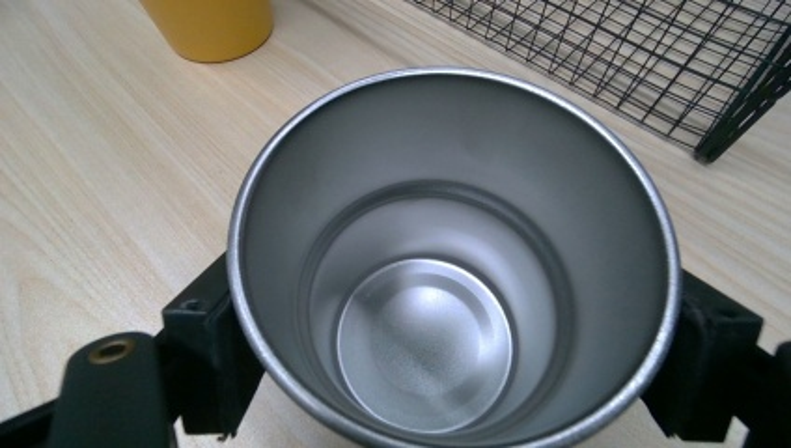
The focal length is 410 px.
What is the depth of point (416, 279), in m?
0.126
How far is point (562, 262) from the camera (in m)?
0.088
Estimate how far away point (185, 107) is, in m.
0.202
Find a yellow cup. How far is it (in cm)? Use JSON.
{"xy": [213, 30], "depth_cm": 20.2}
